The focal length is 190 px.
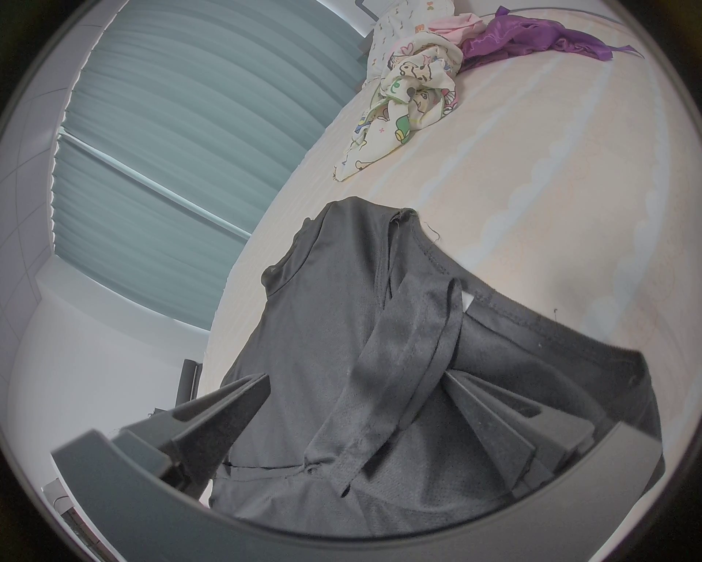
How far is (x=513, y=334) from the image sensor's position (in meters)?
0.071

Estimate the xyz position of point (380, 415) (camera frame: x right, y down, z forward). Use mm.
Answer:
(17, 76, 93)

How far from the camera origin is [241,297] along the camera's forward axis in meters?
0.588

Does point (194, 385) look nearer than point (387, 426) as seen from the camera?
No

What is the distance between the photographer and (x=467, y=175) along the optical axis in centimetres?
12.6

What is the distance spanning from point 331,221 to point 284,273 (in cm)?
12.3

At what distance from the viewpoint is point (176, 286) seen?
5.163ft

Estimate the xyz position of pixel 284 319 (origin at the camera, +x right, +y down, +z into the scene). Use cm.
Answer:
(-9.0, 5.1, 24.6)

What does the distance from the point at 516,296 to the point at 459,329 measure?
0.115 ft

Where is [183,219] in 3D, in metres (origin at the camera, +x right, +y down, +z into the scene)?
(-1.402, -0.519, 1.228)

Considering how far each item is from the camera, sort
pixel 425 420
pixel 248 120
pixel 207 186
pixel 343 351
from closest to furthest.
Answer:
pixel 425 420
pixel 343 351
pixel 248 120
pixel 207 186

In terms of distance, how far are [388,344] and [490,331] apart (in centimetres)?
5.6

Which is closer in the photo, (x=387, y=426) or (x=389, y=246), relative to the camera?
(x=387, y=426)

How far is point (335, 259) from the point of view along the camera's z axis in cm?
20.5

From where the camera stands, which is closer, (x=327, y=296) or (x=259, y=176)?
(x=327, y=296)

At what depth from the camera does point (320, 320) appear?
0.607 ft

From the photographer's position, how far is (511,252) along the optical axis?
0.285 ft

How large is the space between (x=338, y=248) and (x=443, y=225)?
115mm

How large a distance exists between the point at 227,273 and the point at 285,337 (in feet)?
6.124

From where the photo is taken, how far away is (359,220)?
19.1 centimetres

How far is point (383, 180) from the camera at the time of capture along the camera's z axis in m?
0.213

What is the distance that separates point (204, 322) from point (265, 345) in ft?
8.184

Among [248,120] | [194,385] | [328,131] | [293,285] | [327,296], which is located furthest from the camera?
[194,385]
